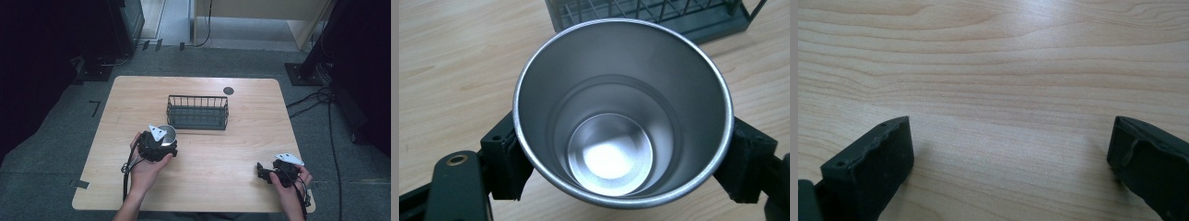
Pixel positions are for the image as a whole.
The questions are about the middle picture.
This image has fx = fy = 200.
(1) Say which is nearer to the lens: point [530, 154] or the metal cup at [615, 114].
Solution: Point [530, 154], I think.
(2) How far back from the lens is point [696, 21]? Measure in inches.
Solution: Close to 9 in.
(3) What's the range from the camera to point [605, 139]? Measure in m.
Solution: That's 0.13 m.
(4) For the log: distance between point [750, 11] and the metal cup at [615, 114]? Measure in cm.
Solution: Looks like 27 cm.
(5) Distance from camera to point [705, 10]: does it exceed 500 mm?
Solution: No
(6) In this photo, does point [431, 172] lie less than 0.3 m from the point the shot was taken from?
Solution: Yes
